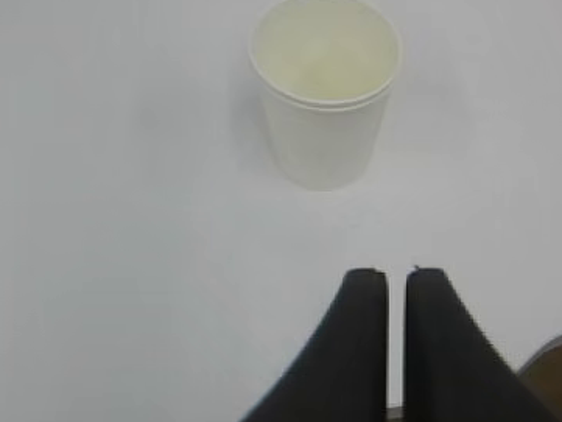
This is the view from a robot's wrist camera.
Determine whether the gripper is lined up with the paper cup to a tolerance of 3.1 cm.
no
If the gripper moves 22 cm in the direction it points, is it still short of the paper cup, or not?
yes
